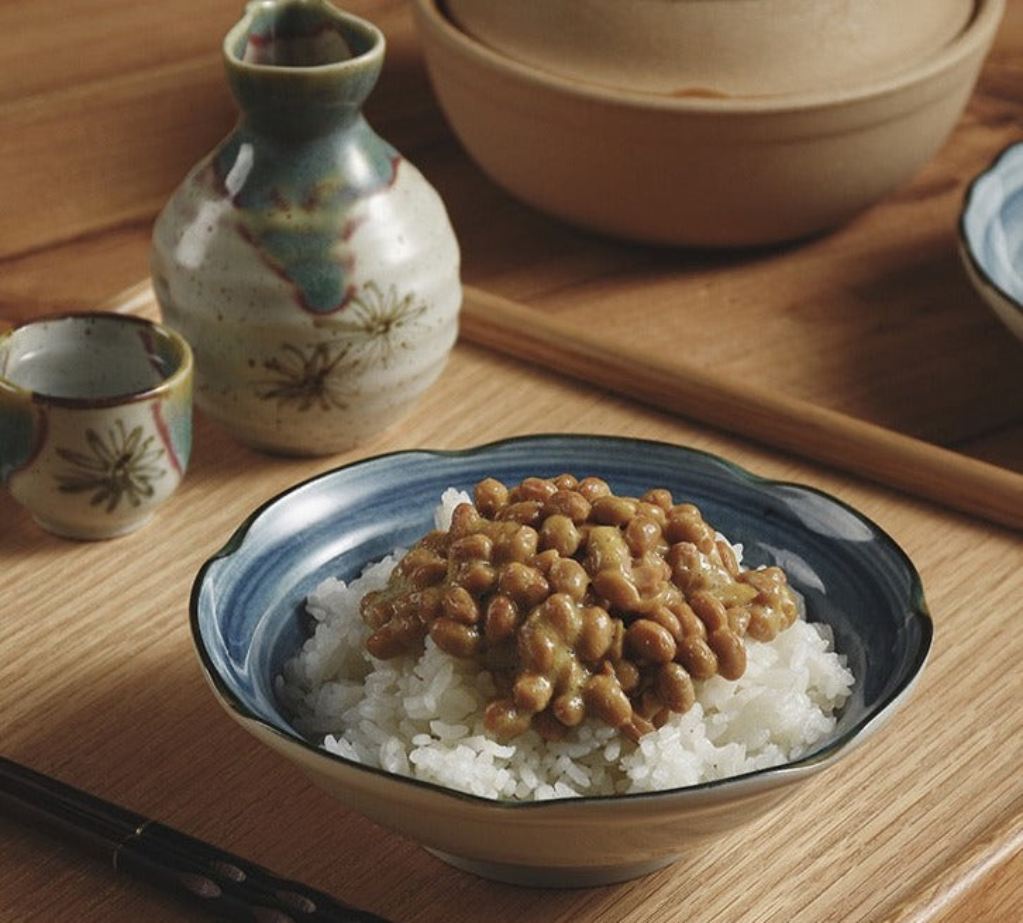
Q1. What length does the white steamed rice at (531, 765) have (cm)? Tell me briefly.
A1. Roughly 11.7 cm.

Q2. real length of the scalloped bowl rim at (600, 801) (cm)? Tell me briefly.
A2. 14.5 cm or so.

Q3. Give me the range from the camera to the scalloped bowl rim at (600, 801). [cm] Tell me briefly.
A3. Around 51.8 cm.

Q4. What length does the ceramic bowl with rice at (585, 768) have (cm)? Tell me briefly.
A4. Somewhere around 15.3 cm.

